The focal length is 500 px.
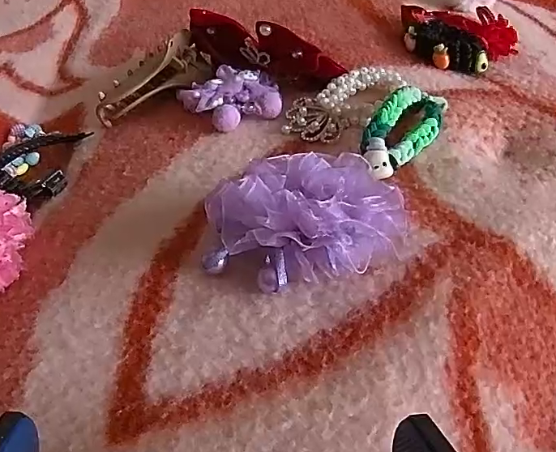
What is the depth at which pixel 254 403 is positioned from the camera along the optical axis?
0.158 metres

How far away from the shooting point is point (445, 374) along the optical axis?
16.2 cm

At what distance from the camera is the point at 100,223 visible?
246 mm

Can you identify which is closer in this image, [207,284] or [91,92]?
[207,284]

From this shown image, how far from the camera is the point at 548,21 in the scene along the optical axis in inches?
17.56

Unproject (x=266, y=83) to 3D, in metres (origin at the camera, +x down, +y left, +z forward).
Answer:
(-0.097, 0.006, 0.334)

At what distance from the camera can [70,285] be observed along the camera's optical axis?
207 mm

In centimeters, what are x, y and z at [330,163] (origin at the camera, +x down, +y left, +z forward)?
(-2.7, -2.2, 21.0)

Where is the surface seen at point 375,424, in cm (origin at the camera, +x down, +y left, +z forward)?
(6.2, -3.3, 14.9)

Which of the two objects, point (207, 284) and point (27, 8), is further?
point (27, 8)

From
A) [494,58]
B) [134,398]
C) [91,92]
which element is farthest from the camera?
[91,92]

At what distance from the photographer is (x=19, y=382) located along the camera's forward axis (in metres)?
0.166

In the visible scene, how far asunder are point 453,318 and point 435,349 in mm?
16

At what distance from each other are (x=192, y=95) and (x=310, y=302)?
0.177 metres

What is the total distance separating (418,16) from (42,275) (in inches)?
13.76

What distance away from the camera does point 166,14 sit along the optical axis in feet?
1.545

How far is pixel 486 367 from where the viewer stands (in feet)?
0.536

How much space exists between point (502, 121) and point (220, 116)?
0.185 m

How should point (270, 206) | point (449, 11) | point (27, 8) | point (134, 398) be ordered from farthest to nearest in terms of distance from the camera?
point (27, 8)
point (449, 11)
point (270, 206)
point (134, 398)

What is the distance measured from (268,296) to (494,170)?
16.2 centimetres

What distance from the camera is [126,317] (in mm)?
189

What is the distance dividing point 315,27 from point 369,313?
0.991 feet
